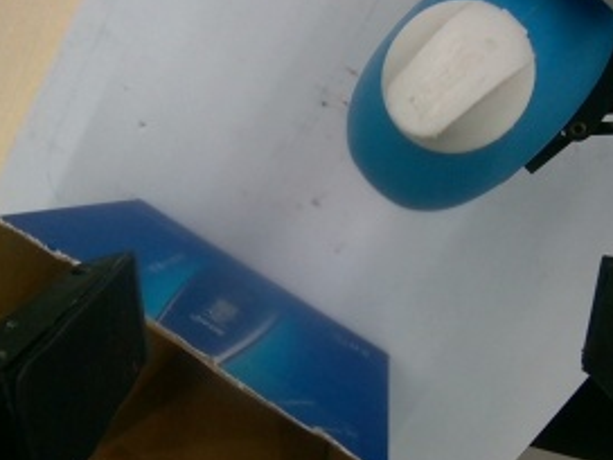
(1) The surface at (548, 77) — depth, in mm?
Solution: roughly 121 mm
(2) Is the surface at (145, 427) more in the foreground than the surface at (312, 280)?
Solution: yes
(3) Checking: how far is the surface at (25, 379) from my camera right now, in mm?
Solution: roughly 60 mm
